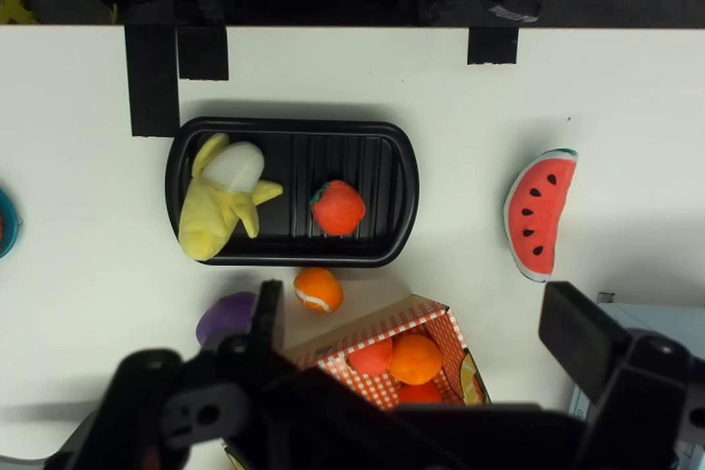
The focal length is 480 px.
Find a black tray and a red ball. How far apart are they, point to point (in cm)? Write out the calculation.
Black tray: pixel (382, 251), depth ≈ 51.4 cm
Red ball: pixel (418, 393), depth ≈ 53.8 cm
Difference across the image ≈ 16.6 cm
Depth difference = 53.8 - 51.4 = 2.4 cm
Straight-line distance = sqrt(difference across the image^2 + depth difference^2) = sqrt(16.6^2 + 2.4^2) = 16.8 cm
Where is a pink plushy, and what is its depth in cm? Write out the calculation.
Pixel: (370, 358)
Edges: (351, 367), (391, 353)
Apparent size = sqrt((391 - 351)^2 + (367 - 353)^2) = 42 px
Physical size ≈ 4.6 cm
Depth = focal length * physical size / apparent size = 480 * 4.6 / 42 = 52.6 cm
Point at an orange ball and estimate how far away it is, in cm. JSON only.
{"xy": [415, 358], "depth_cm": 51.7}
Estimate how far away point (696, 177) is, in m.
0.521
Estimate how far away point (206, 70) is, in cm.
47.8
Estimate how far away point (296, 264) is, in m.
0.514
